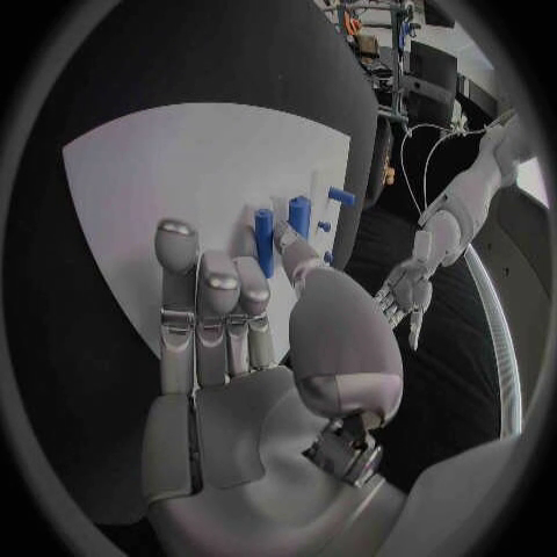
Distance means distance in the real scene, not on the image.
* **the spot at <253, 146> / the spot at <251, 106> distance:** 2.8 cm
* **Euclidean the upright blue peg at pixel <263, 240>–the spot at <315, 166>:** 12.6 cm
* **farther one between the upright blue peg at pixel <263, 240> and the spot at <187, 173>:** The upright blue peg at pixel <263, 240>
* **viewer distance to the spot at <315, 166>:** 18.6 cm
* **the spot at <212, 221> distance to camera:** 11.0 cm
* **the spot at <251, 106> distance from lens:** 9.4 cm
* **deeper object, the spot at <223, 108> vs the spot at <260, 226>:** The spot at <260, 226>
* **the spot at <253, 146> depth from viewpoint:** 11.1 cm
